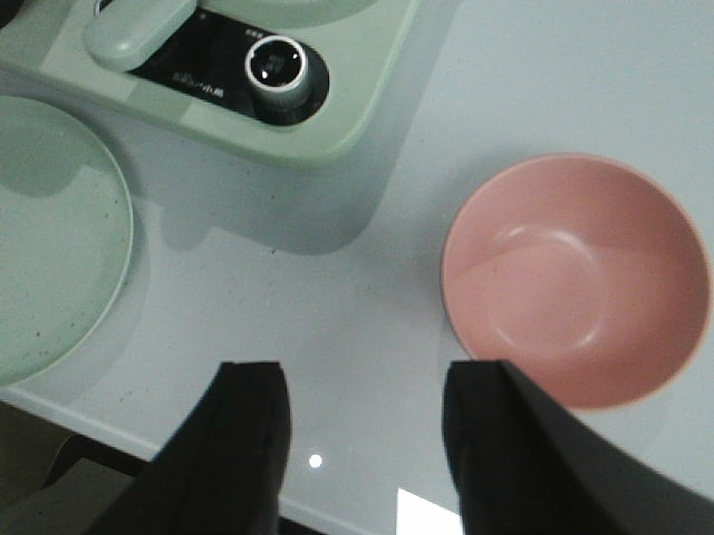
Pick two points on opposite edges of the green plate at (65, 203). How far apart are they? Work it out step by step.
True size: about 14.8 cm
Edges: (66, 114), (66, 353)
Size in the image = 353 - 114 = 239 px
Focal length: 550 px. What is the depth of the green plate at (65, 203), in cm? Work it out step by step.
Depth = focal length * true size / size in the image = 550 * 14.8 / 239 = 34.1 cm
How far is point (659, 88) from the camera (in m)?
0.37
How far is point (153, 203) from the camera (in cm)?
35.6
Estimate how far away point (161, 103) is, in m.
0.30
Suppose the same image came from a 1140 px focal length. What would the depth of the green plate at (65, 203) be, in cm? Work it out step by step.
Depth = focal length * true size / size in the image = 1140 * 14.8 / 239 = 70.6 cm
